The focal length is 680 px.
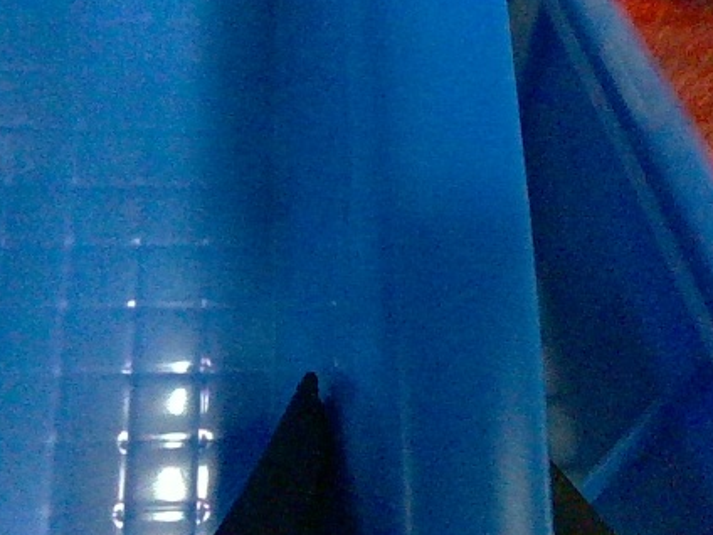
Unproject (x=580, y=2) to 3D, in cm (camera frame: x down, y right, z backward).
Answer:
(-10.9, 9.2, -27.5)

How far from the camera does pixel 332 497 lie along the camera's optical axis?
0.257 feet

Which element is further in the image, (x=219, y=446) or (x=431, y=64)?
(x=219, y=446)

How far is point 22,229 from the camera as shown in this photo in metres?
0.217

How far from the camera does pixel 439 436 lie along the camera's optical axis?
0.221 feet

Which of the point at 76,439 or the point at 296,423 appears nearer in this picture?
the point at 296,423

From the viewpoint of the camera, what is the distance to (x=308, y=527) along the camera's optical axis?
68mm

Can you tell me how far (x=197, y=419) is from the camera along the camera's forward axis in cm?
20.9

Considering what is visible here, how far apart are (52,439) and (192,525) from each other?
4.9cm

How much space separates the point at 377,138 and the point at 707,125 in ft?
1.143

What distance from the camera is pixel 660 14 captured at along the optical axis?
1.353ft

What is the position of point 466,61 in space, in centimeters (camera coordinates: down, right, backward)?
(-2.2, 1.2, -7.2)

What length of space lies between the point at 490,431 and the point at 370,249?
23 millimetres

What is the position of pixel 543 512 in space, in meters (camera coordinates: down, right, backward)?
(0.024, 0.018, -0.067)

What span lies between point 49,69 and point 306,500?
0.213m

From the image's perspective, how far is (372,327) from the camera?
74 millimetres

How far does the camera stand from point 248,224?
233 mm

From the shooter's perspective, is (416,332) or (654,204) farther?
(654,204)

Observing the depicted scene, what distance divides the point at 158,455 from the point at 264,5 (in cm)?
17.3

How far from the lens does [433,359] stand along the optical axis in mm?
68

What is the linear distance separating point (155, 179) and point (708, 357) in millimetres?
178
